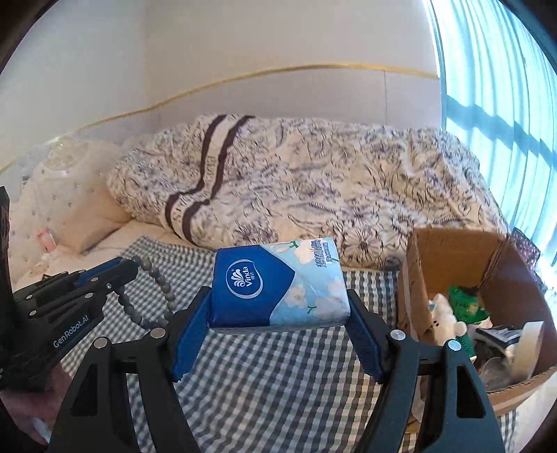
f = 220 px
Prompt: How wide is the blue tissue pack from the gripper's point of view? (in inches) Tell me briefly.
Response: Best guess: 2.8 inches.

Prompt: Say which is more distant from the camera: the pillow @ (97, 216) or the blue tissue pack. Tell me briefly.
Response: It's the pillow.

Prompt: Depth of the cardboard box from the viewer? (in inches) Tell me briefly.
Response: Roughly 11.5 inches.

